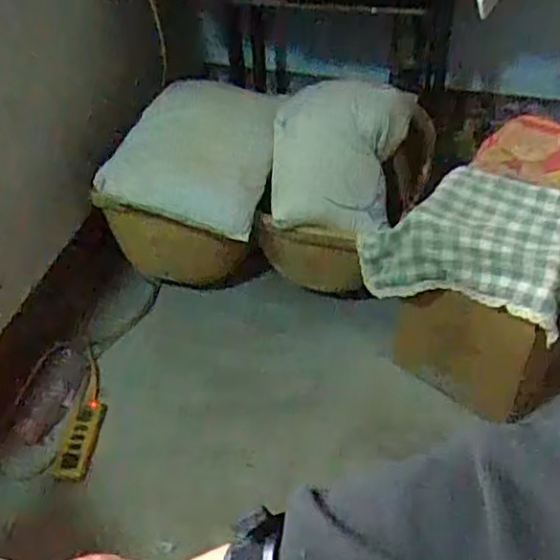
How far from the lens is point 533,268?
1135 mm

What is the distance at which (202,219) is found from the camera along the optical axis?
1.342 m

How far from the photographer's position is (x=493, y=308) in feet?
3.906

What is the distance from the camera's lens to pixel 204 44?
200.7 centimetres

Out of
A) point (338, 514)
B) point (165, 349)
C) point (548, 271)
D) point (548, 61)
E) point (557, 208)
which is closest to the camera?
point (338, 514)

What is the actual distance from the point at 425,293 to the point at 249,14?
921 mm

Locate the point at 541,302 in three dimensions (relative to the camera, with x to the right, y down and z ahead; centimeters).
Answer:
(42.6, 3.7, 111.1)

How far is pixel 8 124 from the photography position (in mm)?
1556

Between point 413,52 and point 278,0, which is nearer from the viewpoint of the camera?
point 278,0

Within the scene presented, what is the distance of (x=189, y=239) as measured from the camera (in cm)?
147.5

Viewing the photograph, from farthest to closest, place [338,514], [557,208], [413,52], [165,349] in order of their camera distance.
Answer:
[413,52], [165,349], [557,208], [338,514]

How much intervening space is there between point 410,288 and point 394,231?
0.112m

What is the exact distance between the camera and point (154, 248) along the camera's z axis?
60.28 inches

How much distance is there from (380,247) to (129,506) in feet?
2.287

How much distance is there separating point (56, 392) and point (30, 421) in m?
0.083

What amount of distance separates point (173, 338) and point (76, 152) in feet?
1.597

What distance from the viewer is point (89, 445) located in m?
1.353

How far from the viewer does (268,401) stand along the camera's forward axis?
5.101 ft

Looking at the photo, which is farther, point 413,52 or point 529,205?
point 413,52

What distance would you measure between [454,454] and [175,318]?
128.8 cm

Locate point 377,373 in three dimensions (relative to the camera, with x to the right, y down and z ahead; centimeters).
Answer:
(22.6, 21.7, 156.7)

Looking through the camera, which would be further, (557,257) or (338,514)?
(557,257)

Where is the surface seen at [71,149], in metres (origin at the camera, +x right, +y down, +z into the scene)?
(-0.482, -0.300, 1.543)
